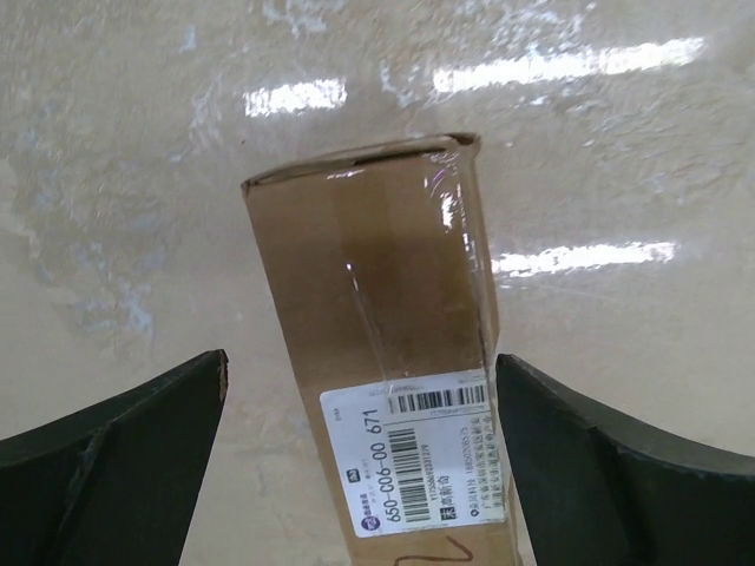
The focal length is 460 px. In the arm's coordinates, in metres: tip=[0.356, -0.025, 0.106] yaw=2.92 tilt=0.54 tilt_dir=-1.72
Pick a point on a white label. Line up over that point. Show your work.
White label: at (413, 441)
Where the gripper would land: (363, 338)
Gap right in the picture ≈ 0.019 m
Gap up in the picture ≈ -0.045 m
Picture right, in the arm's axes = (cos(yaw), sin(yaw)) = (cos(2.92), sin(2.92)) = (-0.976, 0.220)
Picture up, in the arm's axes = (-sin(yaw), cos(yaw)) = (-0.220, -0.976)
Move = gap right × picture right + gap up × picture up = 0.019 × (-0.976, 0.220) + (-0.045) × (-0.220, -0.976) = (-0.009, 0.048) m
Target = tip + move = (0.356, -0.025) + (-0.009, 0.048) = (0.347, 0.023) m
Length of the move = √((-0.009)² + 0.048²) = 0.049 m
Lined up already (within 0.02 m)? 0.049 ≥ 0.02, so no
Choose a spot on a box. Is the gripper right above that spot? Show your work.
Box: at (371, 232)
Where the gripper would land: (363, 338)
Gap right in the picture ≈ 0.002 m
Gap up in the picture ≈ 0.039 m
Picture right, in the arm's axes = (cos(yaw), sin(yaw)) = (cos(2.92), sin(2.92)) = (-0.976, 0.220)
Picture up, in the arm's axes = (-sin(yaw), cos(yaw)) = (-0.220, -0.976)
Move = gap right × picture right + gap up × picture up = 0.002 × (-0.976, 0.220) + 0.039 × (-0.220, -0.976) = (-0.011, -0.038) m
Target = tip + move = (0.356, -0.025) + (-0.011, -0.038) = (0.345, -0.063) m
Length of the move = √((-0.011)² + (-0.038)²) = 0.040 m
Lined up (within 0.02 m)? 0.040 ≥ 0.02, so no
